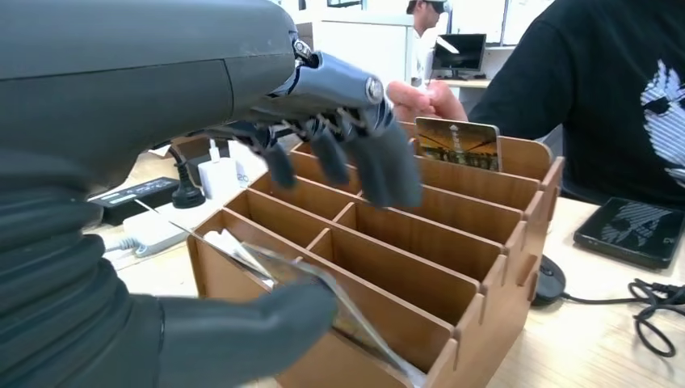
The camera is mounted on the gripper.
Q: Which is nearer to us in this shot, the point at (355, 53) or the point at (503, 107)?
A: point at (355, 53)
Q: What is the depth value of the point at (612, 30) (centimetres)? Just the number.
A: 53.3
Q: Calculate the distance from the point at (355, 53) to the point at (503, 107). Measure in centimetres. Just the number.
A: 28.5
